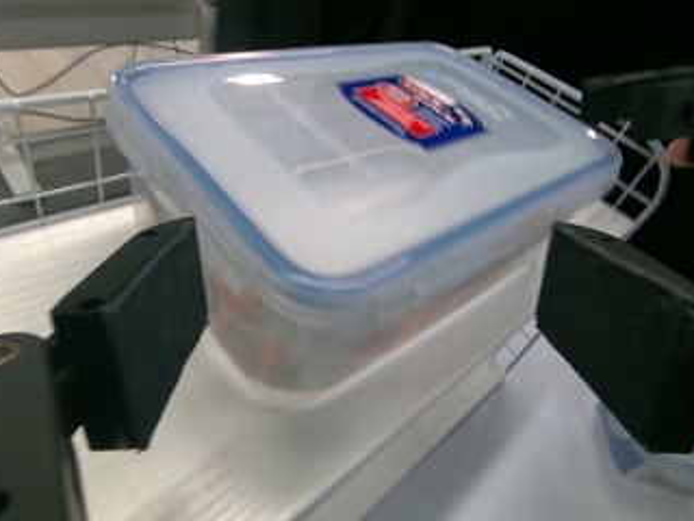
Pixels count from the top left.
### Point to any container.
(358, 205)

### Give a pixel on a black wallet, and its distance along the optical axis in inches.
I can't answer that: there isn't a black wallet in the photo.

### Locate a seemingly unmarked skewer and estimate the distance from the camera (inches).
I can't find the seemingly unmarked skewer in this picture.

